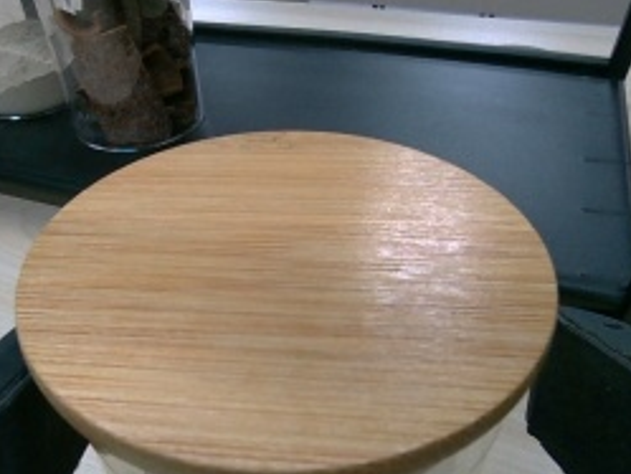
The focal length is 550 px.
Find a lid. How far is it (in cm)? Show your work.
Position in the image: (287, 295)
Endpoints: (19, 314), (553, 314)
Size in pixels = 553 - 19 = 534 px
Physical size ≈ 6.1 cm
Depth = focal length * physical size / size in pixels = 550 * 6.1 / 534 = 6.3 cm
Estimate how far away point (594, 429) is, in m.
0.075
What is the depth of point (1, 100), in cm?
27.5
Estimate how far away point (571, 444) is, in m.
0.080
